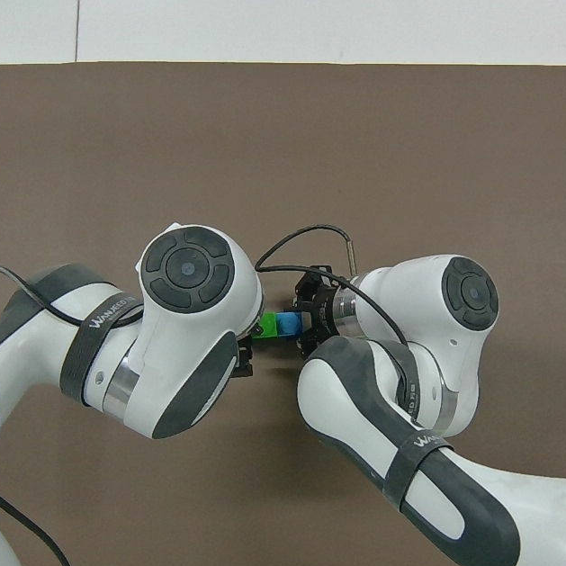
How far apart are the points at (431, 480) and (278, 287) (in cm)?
47.8
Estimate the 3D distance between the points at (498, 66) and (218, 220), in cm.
46.7
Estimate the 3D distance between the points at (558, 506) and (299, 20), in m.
0.785
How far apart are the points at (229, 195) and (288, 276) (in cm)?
14.5
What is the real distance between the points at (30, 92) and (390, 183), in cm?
53.9
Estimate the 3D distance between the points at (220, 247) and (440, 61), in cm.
59.9
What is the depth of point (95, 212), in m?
0.877
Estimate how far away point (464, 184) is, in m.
0.882
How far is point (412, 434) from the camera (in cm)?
47.3
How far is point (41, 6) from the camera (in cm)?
91.8
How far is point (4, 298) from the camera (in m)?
0.861
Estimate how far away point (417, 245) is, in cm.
87.4
